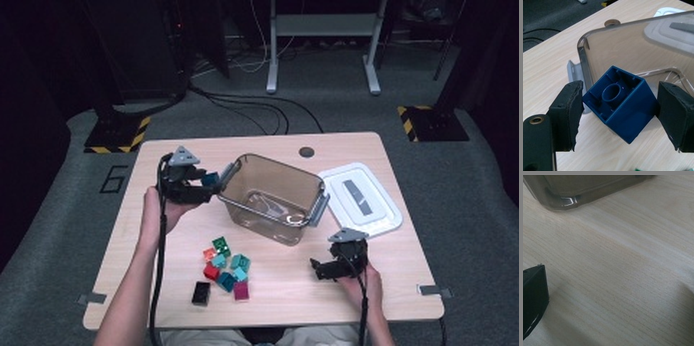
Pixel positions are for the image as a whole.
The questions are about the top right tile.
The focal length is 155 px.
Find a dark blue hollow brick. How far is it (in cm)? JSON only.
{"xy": [621, 102], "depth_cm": 9.3}
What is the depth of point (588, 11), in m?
1.622
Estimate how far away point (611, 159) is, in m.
0.263
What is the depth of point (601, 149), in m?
0.272
